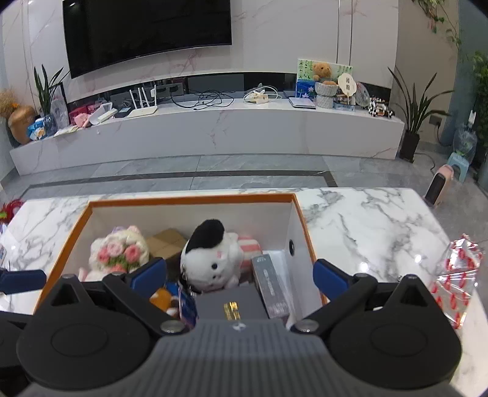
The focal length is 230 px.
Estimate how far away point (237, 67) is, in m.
1.31
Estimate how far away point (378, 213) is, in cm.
42.9
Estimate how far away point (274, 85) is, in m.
1.44
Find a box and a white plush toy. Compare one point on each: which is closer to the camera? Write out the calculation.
Box: at (271, 218), depth ≈ 31.4 cm
White plush toy: at (214, 258), depth ≈ 26.9 cm
Comparison: 26.9 < 31.4
Closer: white plush toy
